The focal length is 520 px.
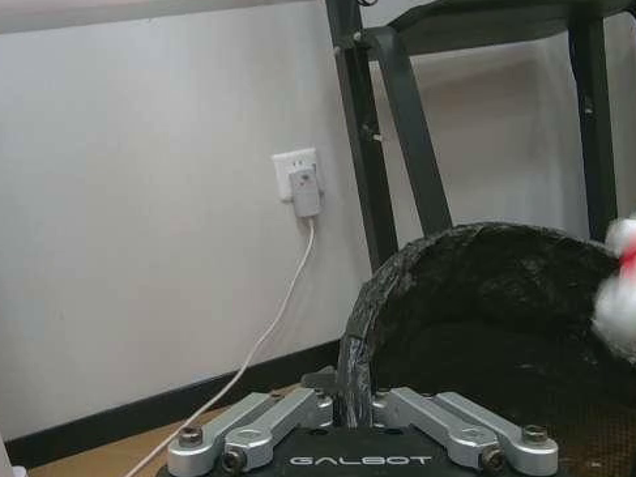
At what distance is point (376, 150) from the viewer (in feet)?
2.759

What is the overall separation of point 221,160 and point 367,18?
1.256ft

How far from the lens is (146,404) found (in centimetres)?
89.1

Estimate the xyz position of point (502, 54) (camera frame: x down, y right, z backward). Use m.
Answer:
(-0.377, 0.378, -1.072)

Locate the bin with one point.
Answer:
[487,296]

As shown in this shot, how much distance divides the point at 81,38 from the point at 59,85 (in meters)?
0.082

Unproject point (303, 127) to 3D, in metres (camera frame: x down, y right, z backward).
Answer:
(-0.201, -0.026, -0.949)

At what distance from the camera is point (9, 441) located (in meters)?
0.829

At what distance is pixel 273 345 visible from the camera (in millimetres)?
967

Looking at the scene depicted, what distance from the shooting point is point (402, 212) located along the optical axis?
1031 millimetres

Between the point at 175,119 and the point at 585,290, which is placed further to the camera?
the point at 175,119

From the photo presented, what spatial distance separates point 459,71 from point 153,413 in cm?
87.6

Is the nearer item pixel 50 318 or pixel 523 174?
pixel 50 318

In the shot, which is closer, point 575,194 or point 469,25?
point 469,25

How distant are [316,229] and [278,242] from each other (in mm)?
77

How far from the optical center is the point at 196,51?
2.876ft

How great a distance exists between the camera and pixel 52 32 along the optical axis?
80.5cm

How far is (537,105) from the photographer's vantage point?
1114mm
